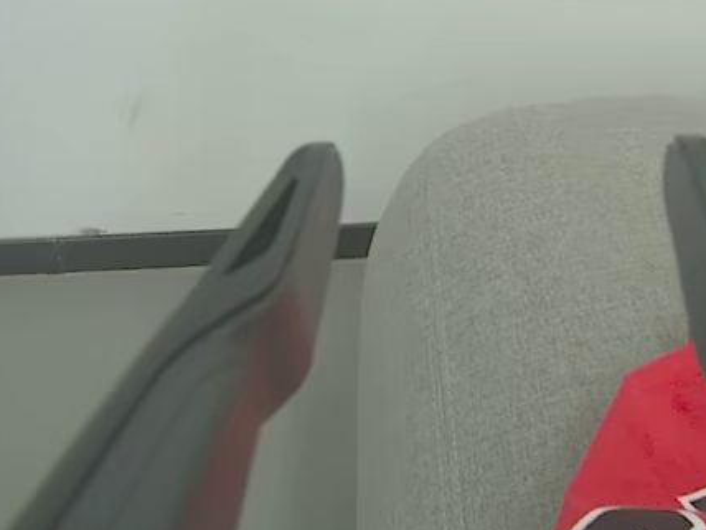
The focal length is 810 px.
Determine the additional camera distance of the spot at pixel (132, 324) over the spot at pixel (568, 5). Reply in plain English. By about 16.1 cm.
What's the distance between the spot at pixel (132, 324) and the spot at pixel (568, 5)? Reply in plain English. approx 51.4 cm
From this vantage point, how far off is the spot at pixel (640, 205)? Reply in plain English. Depth: 37.7 cm.
